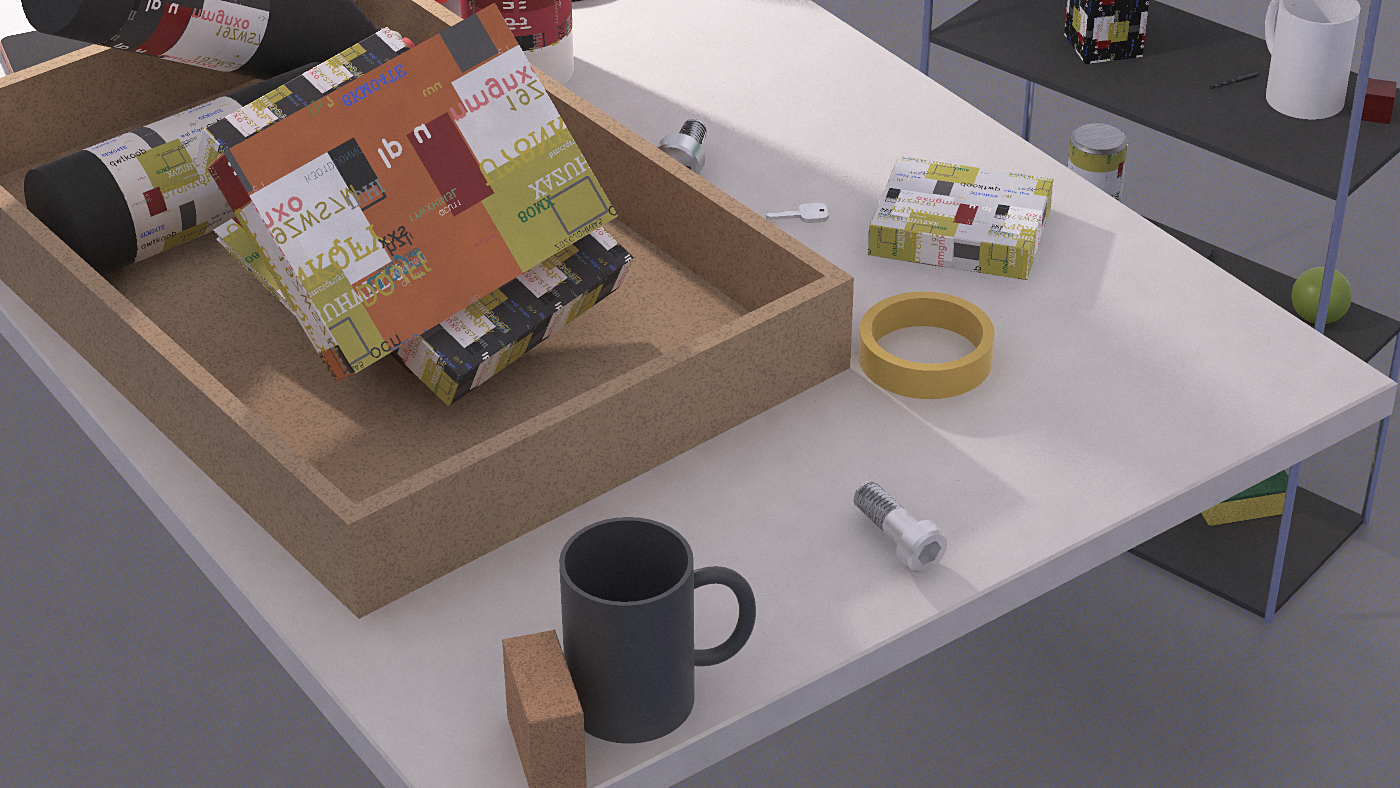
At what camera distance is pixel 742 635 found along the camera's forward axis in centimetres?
150.6

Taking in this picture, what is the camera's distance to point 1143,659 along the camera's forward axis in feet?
9.583

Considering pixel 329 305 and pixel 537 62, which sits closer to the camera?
pixel 329 305

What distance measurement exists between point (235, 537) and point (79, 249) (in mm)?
293

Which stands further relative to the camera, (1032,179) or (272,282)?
(1032,179)

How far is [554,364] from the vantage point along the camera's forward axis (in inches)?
70.14

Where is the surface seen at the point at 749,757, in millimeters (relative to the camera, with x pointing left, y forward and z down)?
(-53, 2802, 391)

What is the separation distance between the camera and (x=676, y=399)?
5.505ft

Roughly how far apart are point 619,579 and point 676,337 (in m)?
0.326

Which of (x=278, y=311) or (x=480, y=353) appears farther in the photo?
(x=278, y=311)

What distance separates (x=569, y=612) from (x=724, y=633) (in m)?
0.144

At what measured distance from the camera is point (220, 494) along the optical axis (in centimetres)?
167.7

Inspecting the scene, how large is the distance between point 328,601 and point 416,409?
0.192 m

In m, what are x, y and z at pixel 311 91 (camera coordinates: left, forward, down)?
(0.267, 1.788, -0.208)

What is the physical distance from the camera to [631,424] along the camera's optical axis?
5.448 ft

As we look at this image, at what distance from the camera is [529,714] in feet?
4.683

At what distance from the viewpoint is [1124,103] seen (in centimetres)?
276.4
